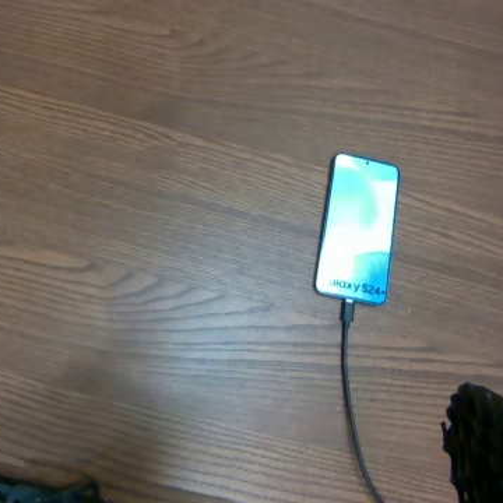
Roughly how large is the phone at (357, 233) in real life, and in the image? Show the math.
Real size ≈ 15.6 cm
Opposite edges: (349, 299), (368, 159)
Size in the image = √((368 - 349)² + (299 - 159)²) = 141 px
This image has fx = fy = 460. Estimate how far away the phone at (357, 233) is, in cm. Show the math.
Depth = focal length · real size / size in the image = 460 · 15.6 / 141 = 50.9 cm
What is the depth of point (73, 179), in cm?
46.4
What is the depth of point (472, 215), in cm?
50.5
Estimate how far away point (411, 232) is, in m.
0.491
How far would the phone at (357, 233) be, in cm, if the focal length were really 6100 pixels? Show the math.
Depth = focal length · real size / size in the image = 6100 · 15.6 / 141 = 674.9 cm
